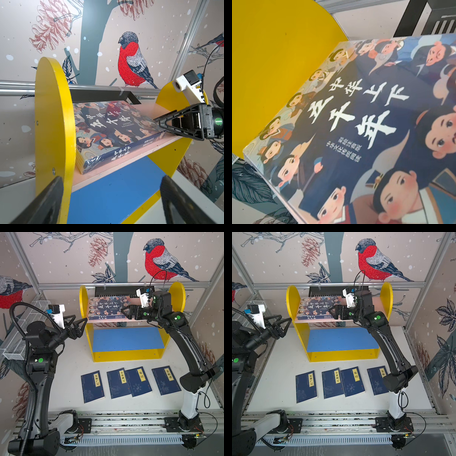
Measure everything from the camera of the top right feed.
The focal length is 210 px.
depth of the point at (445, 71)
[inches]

5.6 in.

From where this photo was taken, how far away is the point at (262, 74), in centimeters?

25.2 cm.

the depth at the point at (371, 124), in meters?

0.156 m.

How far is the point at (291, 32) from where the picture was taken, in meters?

0.260 m.

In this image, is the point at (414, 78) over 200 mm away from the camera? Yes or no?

No.

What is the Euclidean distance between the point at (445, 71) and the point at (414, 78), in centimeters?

2.4 cm.

